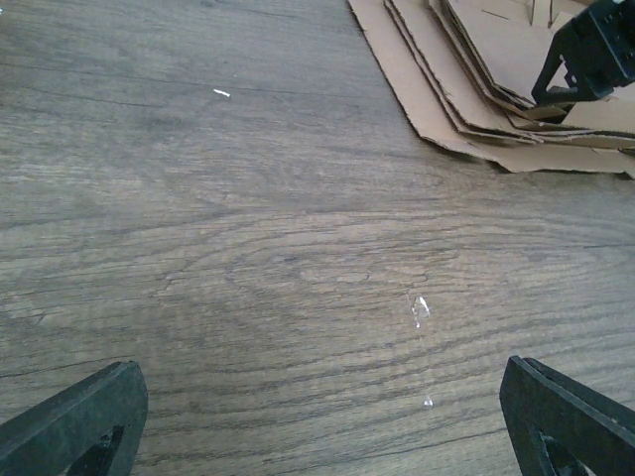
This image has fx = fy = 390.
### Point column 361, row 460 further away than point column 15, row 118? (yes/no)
no

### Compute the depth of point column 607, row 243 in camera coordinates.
roughly 35.7 cm

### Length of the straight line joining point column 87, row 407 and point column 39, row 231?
roughly 18.5 cm

